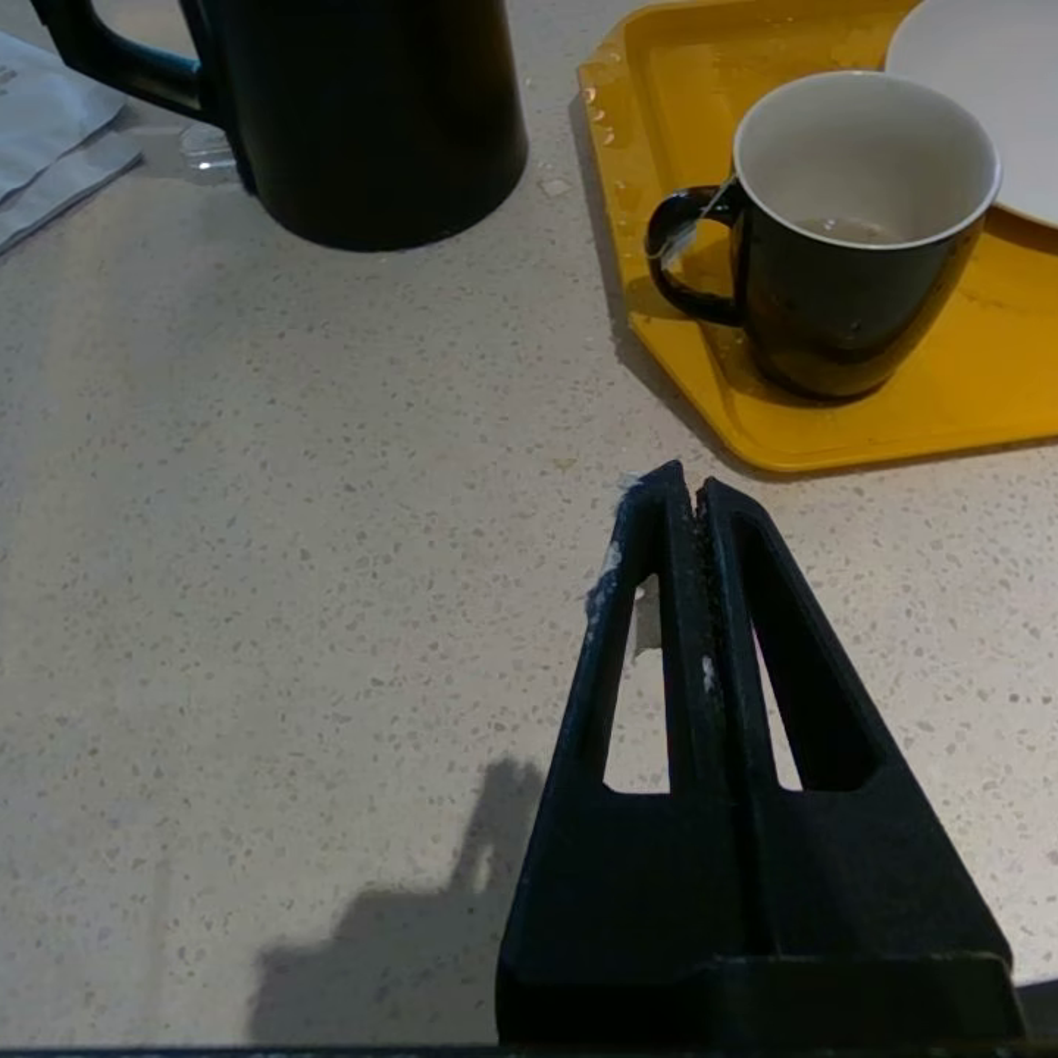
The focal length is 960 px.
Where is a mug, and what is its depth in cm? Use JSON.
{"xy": [854, 200], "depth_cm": 38.1}
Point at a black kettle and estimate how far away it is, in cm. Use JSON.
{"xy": [357, 90], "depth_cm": 37.8}
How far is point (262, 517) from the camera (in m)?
0.370
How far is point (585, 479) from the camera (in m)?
0.378
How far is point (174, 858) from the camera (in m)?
0.308
